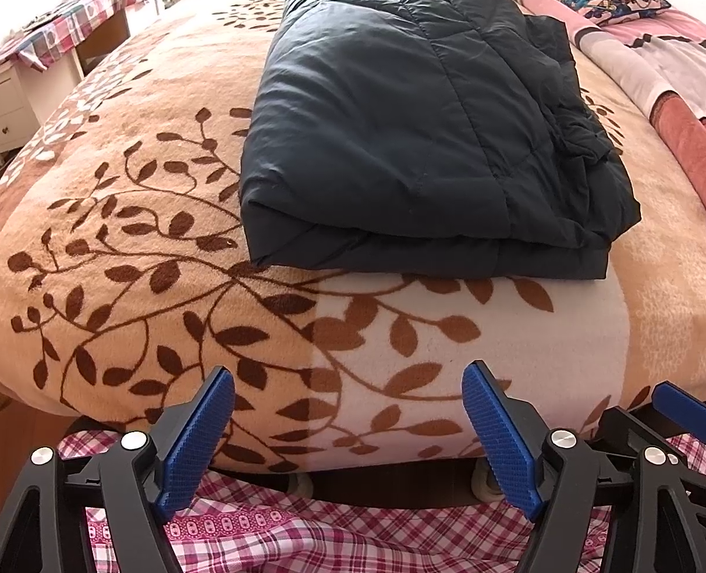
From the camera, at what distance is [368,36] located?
0.185 m

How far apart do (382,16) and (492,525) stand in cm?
40.9

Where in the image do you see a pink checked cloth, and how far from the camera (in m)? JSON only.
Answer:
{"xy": [353, 565], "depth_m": 0.178}

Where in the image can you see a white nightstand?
[1, 106]

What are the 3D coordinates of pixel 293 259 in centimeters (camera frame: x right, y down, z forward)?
(-3.3, -1.5, 19.5)

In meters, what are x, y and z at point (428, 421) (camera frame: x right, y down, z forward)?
(0.049, 0.088, 0.217)

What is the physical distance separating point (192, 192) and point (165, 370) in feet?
0.454

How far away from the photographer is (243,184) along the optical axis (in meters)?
0.170

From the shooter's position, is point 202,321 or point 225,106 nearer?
point 202,321

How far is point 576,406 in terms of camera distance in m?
0.222

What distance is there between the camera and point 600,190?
0.188 metres

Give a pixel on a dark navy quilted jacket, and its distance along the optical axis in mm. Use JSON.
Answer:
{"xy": [423, 141], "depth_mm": 175}

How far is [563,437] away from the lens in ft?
0.227

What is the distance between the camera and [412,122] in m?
0.176

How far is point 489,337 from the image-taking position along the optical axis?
8.57 inches

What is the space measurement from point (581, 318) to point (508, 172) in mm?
131

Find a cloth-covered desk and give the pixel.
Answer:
[80,18]

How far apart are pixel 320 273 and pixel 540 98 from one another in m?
0.194

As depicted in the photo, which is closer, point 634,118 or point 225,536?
point 225,536

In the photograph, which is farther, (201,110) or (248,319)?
(201,110)

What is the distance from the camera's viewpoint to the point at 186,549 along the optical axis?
0.468ft
